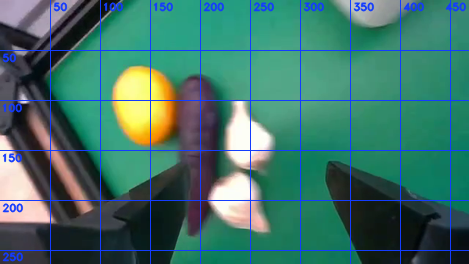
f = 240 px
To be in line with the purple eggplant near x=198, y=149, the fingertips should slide five centimetres left.
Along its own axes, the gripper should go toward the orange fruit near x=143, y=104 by ten centimetres left and one centimetre up.
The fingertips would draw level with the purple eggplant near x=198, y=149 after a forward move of eleven centimetres.
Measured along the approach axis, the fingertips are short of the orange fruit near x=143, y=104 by twelve centimetres.
